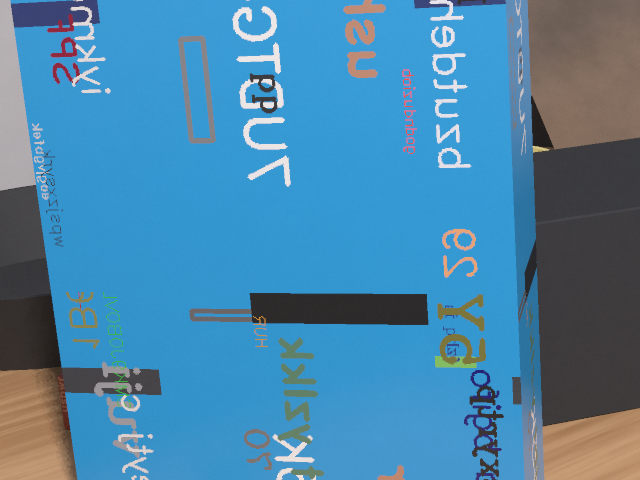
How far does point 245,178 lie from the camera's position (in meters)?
0.433

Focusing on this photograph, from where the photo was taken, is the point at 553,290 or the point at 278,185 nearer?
the point at 278,185

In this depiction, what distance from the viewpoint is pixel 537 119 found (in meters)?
1.054

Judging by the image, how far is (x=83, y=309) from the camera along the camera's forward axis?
1.512ft

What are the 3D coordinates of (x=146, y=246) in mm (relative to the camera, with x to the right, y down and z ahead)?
(-57, 2, 448)

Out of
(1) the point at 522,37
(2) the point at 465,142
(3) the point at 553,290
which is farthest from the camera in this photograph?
(3) the point at 553,290

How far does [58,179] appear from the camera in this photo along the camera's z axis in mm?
449

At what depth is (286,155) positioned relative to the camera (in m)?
0.427

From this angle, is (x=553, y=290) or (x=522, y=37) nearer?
(x=522, y=37)

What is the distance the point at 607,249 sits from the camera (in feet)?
1.817

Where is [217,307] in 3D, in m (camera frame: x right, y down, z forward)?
(-0.034, 0.022, 0.448)

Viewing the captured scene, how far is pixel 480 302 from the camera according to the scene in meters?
0.426

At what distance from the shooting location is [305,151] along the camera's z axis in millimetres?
425

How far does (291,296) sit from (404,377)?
0.147 ft

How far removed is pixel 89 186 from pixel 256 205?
0.187 feet

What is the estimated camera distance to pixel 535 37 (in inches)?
35.41

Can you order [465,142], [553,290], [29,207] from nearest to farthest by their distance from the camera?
1. [465,142]
2. [553,290]
3. [29,207]

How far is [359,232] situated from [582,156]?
0.245m

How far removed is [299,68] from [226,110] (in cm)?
2.8

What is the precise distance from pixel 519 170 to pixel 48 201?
0.155 meters

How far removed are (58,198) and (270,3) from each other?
0.099m

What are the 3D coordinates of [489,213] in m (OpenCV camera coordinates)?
(0.052, -0.008, 0.417)
